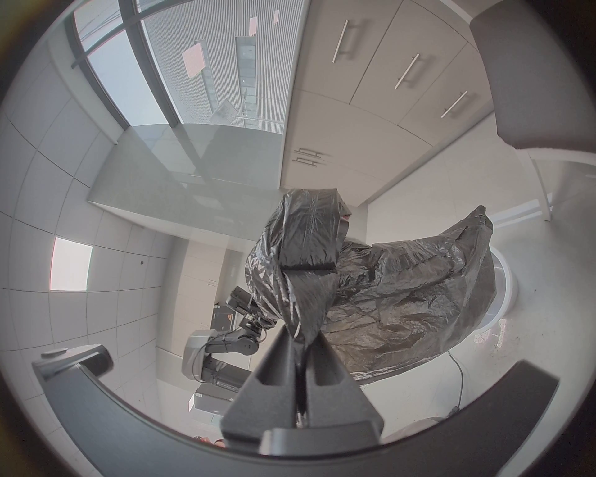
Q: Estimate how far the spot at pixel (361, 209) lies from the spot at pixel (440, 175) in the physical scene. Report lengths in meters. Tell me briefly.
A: Looks like 0.73 meters.
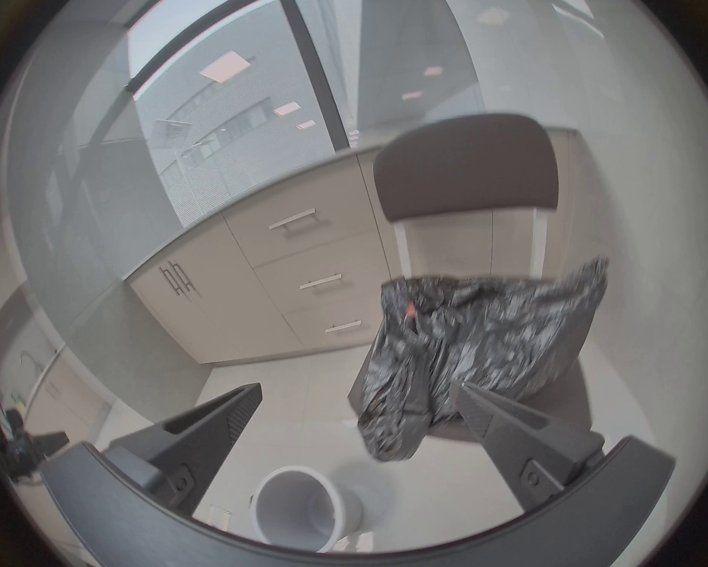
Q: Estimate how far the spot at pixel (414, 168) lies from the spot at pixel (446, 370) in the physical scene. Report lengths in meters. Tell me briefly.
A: Looks like 0.38 meters.
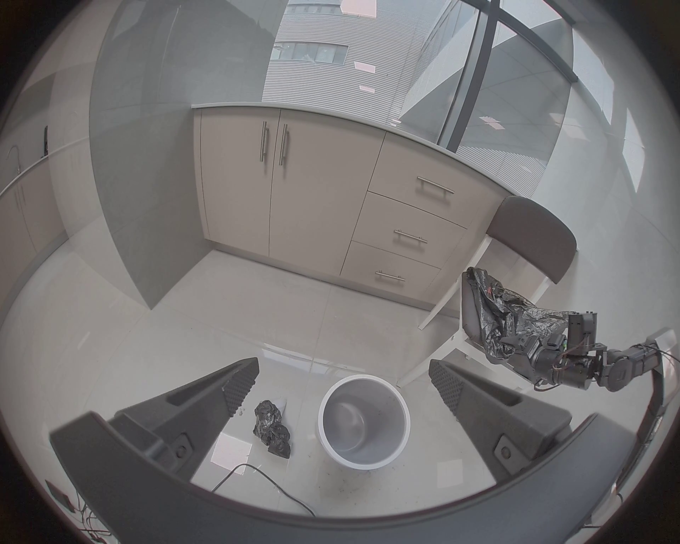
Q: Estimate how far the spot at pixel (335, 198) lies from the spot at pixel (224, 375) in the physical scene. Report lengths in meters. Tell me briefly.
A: Looks like 0.69 meters.
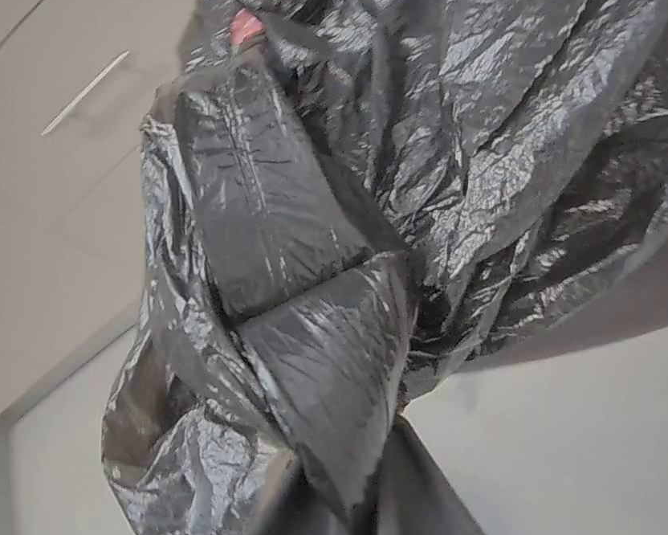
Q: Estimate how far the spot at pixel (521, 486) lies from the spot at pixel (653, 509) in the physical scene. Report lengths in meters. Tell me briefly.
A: Looks like 0.16 meters.
